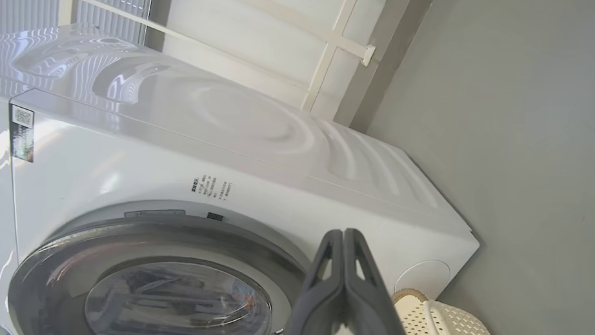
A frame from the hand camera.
Q: distance camera the spot at (497, 250)
A: 91 cm
B: 47 cm
C: 179 cm
A: B
Q: Tell me how far into the scene the spot at (55, 177) sits, measured from the camera.
A: 18 cm
B: 39 cm
C: 83 cm
D: 9 cm
A: B
Q: Is the spot at (30, 174) or the spot at (464, 20) the nearer one?
A: the spot at (464, 20)
B: the spot at (30, 174)
A: B
Q: What is the depth value of the spot at (299, 199)?
A: 42 cm
B: 82 cm
A: A
Q: Camera distance of the spot at (128, 195)?
A: 19 cm
B: 41 cm
A: B
Q: What's the z-distance of the spot at (541, 212) from the camera?
A: 160 cm
B: 81 cm
C: 41 cm
D: 21 cm
A: C
Q: how far the spot at (128, 195) from the spot at (541, 212)
A: 56 cm
B: 29 cm
A: A
